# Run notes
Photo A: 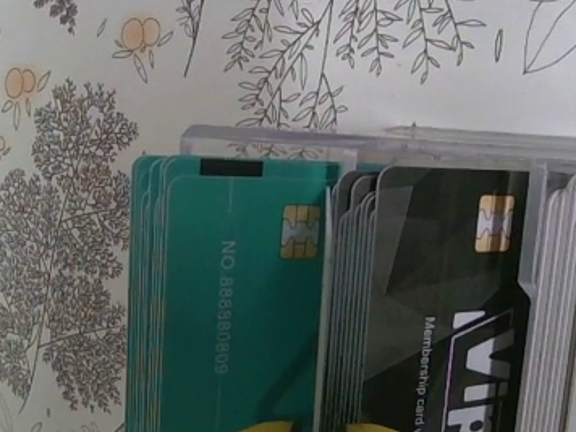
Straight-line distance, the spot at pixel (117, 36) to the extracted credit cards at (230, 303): 130 millimetres.
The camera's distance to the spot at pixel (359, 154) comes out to 117 millimetres.
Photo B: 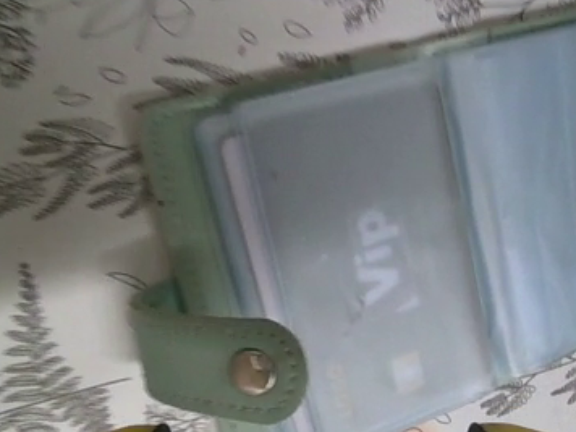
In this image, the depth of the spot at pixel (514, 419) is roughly 200 millimetres.
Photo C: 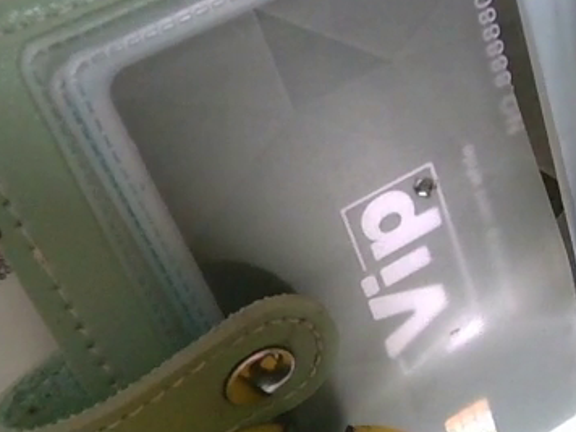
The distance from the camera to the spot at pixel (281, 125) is 79 millimetres.
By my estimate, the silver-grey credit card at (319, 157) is 82 millimetres from the camera.
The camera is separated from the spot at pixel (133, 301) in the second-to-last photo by 154 millimetres.
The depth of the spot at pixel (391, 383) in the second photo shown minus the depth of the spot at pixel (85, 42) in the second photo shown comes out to 23 millimetres.
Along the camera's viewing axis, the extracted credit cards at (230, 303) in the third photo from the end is 120 millimetres out.
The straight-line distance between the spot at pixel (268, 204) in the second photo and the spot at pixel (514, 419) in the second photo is 113 millimetres.
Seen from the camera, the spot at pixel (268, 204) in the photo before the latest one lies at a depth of 156 millimetres.
